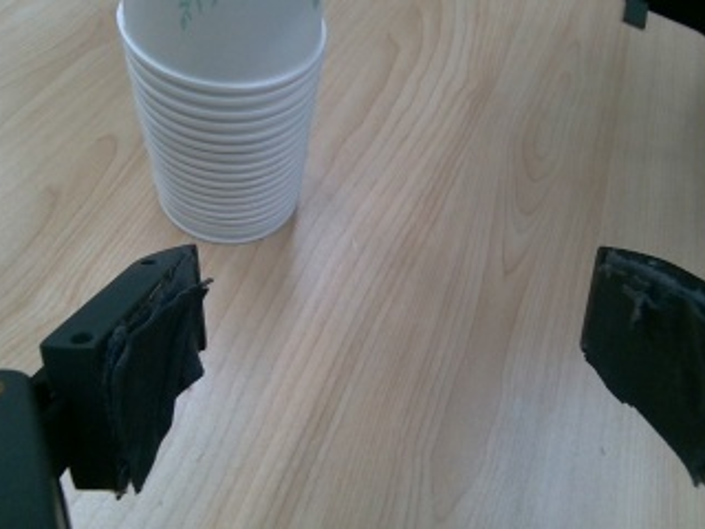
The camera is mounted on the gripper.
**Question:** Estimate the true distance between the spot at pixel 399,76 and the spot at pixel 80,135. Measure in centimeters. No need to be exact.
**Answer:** 20

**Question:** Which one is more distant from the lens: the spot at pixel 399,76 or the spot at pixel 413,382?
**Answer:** spot at pixel 399,76

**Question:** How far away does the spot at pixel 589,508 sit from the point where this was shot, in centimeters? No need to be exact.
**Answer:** 20

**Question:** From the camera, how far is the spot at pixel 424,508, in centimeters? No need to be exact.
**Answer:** 19

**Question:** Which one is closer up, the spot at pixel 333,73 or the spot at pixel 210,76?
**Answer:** spot at pixel 210,76

